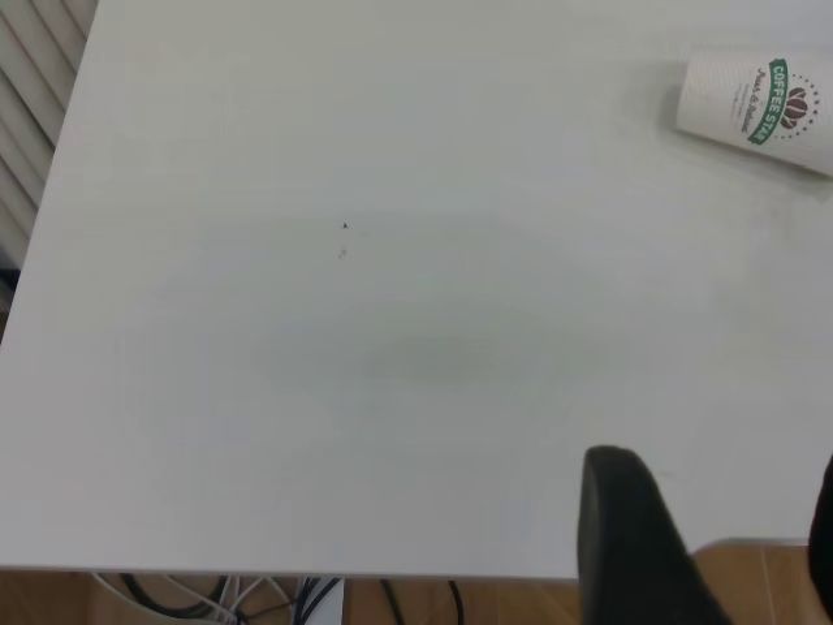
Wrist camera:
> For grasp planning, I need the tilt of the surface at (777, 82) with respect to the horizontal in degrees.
35 degrees
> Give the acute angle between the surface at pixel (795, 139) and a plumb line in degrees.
1 degree
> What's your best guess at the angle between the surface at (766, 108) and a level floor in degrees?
56 degrees
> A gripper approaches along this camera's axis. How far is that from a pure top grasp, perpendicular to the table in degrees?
26 degrees
